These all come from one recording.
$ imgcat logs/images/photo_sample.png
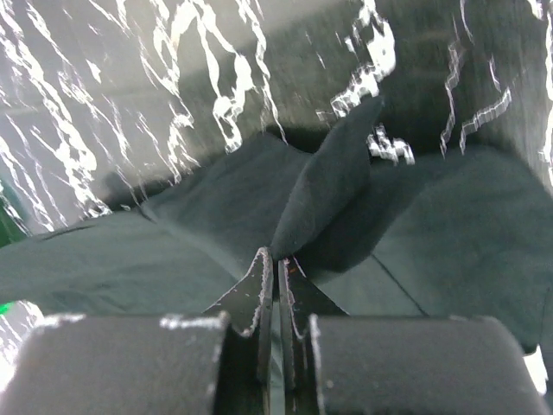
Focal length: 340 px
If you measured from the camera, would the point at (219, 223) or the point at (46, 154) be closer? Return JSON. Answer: {"value": "point at (219, 223)"}
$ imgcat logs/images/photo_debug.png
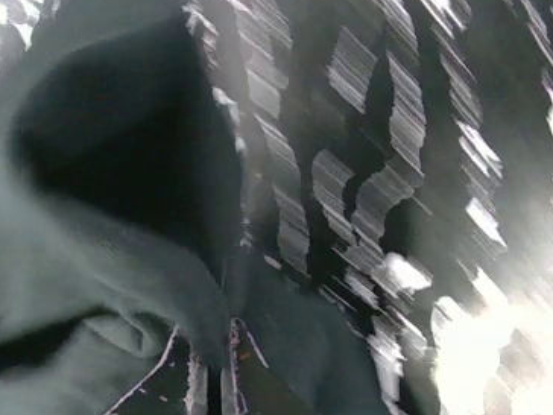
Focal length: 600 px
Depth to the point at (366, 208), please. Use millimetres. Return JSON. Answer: {"value_mm": 314}
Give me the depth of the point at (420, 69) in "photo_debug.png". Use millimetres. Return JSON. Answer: {"value_mm": 285}
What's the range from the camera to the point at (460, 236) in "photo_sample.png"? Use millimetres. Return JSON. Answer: {"value_mm": 257}
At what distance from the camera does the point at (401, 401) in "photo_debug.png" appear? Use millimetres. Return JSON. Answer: {"value_mm": 328}
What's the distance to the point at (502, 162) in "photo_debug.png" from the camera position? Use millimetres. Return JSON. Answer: {"value_mm": 275}
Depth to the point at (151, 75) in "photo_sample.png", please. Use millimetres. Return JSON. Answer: {"value_mm": 300}
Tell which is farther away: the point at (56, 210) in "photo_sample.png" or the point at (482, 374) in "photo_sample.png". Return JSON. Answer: {"value": "point at (56, 210) in \"photo_sample.png\""}
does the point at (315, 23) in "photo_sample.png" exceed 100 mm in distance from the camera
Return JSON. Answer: {"value": true}
